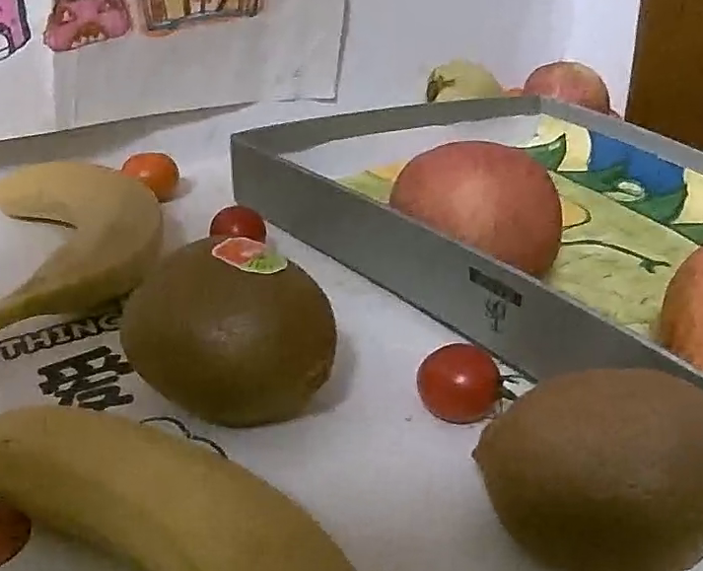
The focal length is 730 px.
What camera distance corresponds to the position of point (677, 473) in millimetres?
156

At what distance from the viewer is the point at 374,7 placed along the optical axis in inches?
18.92

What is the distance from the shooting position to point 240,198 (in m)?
0.379

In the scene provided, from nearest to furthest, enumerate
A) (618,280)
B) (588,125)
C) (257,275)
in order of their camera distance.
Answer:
(257,275) < (618,280) < (588,125)

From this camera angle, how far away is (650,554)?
155 millimetres

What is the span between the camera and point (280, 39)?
0.450 metres

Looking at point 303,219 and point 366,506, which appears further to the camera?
point 303,219

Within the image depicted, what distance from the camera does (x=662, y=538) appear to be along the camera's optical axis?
0.503ft

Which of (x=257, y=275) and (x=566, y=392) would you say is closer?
(x=566, y=392)

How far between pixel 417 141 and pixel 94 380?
0.907 ft

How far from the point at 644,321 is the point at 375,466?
144 mm

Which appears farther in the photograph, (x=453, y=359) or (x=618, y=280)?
(x=618, y=280)

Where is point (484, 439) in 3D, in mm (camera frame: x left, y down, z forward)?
(-35, 40, 189)

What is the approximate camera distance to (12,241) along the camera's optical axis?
337 mm

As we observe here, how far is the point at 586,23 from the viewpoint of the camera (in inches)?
22.39

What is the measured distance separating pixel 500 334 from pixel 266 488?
0.421 feet

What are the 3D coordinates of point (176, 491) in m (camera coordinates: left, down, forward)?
(0.034, 0.040, 0.137)

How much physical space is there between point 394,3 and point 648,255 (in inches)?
9.93

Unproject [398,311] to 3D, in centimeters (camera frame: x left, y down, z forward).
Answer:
(-1.8, 1.0, 28.9)

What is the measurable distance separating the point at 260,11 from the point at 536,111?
0.670 feet

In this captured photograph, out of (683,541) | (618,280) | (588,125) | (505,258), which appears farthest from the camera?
(588,125)

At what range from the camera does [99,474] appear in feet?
0.470

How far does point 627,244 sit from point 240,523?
29.0 centimetres
